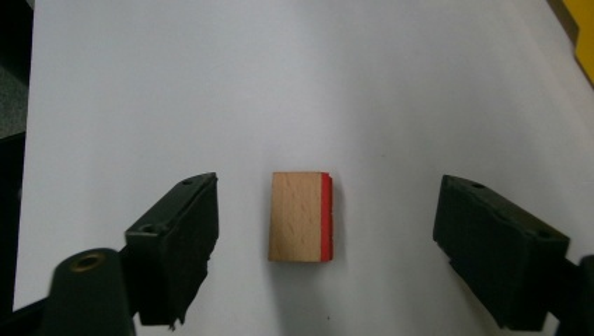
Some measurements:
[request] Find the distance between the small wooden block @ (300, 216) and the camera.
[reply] 120 mm
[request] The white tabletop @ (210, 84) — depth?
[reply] 158 mm
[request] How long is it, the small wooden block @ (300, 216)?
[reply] 35 mm
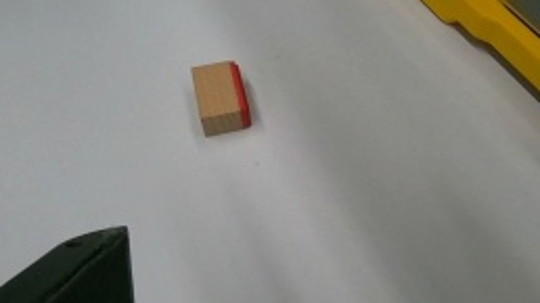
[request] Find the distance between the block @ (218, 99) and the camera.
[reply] 228 mm
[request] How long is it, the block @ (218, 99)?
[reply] 39 mm
